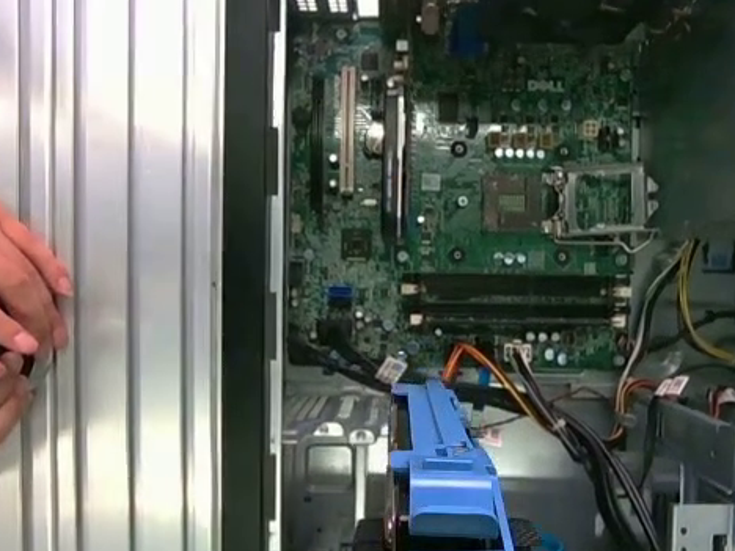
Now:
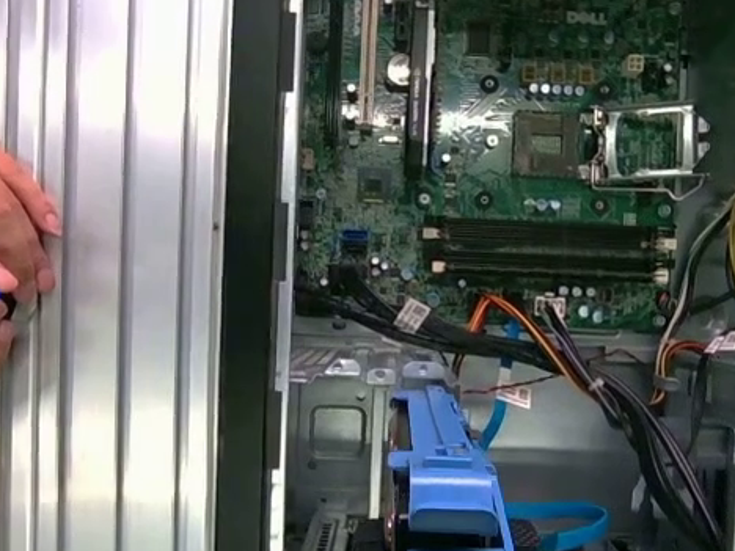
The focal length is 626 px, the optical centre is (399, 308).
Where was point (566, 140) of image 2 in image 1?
[529, 198]
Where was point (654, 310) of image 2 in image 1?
[614, 350]
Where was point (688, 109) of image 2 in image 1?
[639, 169]
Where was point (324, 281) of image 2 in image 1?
[313, 334]
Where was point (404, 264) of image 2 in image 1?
[386, 316]
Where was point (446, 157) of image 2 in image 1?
[421, 218]
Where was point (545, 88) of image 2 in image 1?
[509, 152]
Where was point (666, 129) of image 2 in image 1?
[621, 185]
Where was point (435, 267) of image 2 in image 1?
[413, 320]
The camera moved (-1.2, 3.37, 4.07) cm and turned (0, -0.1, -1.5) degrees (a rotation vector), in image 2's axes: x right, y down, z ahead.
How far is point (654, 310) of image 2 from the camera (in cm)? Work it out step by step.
In image 1: (614, 350)
Lens distortion: small
Corrected for the turn = (614, 350) rotated by (0, 0.1, 1.5) degrees = (614, 356)
Parallax in y = 356 - 310 = 46 px
Pixels from centre = 356 - 308 = 48 px
Depth = (focal length × move down - pixels from centre × move ahead) / parallax = (626 × 3.37 - 48 × 4.07) / 46 = (2109.62 - 195.36) / 46 = 1914.26 / 46 = 41.6 cm
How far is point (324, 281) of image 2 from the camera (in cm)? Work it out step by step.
In image 1: (313, 334)
Lens distortion: small
Corrected for the turn = (313, 334) rotated by (0, 0.1, 1.5) degrees = (313, 332)
Parallax in y = 332 - 281 = 51 px
Pixels from centre = 332 - 308 = 24 px
Depth = (focal length × move down - pixels from centre × move ahead) / parallax = (626 × 3.37 - 24 × 4.07) / 51 = (2109.62 - 97.68) / 51 = 2011.94 / 51 = 39.4 cm
